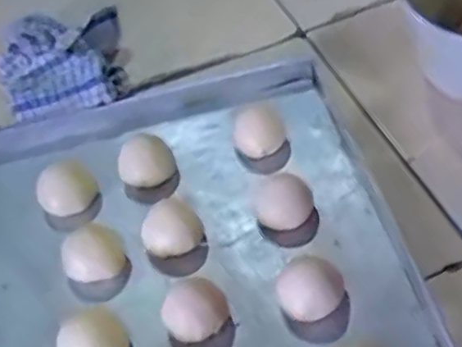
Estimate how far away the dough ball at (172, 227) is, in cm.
63.0
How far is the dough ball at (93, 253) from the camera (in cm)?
61.9
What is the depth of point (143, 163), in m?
0.664
